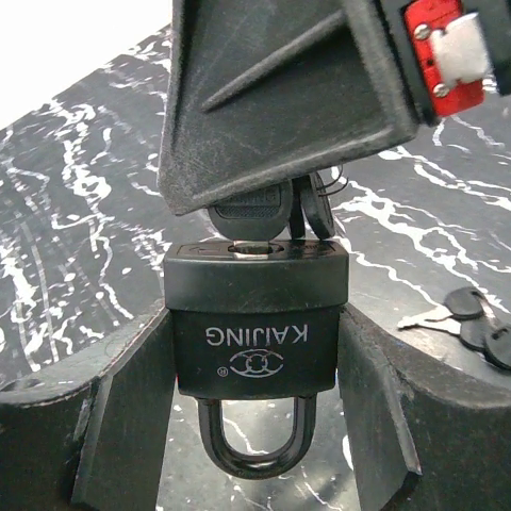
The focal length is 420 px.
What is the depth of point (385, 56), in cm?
6.9
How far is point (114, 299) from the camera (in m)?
0.310
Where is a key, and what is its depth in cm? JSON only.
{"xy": [508, 348], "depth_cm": 23.2}
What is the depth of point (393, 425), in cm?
8.1
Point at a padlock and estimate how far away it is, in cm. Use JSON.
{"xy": [254, 314], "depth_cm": 12.4}
